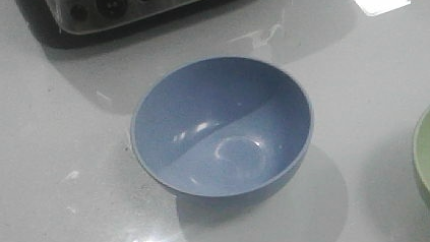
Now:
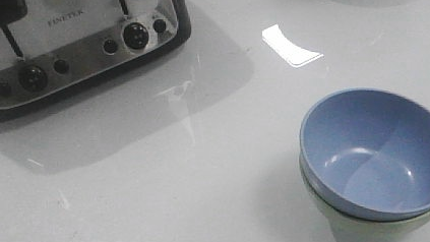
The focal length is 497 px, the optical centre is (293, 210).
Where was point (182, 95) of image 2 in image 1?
[268, 40]
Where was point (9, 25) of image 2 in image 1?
out of view
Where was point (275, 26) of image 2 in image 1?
out of view
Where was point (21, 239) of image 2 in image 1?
[84, 186]
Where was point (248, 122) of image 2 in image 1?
[345, 83]
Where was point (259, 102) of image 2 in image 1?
[360, 60]
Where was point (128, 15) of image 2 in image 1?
out of view
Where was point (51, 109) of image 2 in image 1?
[126, 39]
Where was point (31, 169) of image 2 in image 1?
[100, 106]
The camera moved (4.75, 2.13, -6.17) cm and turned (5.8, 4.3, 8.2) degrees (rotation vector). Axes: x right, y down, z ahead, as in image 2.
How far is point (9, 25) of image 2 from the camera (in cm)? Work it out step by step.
In image 1: out of view, so can't triangulate
Depth by eye ≈ 47.6 cm
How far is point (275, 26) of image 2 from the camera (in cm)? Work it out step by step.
In image 1: out of view, so can't triangulate
Depth by eye ≈ 63.7 cm
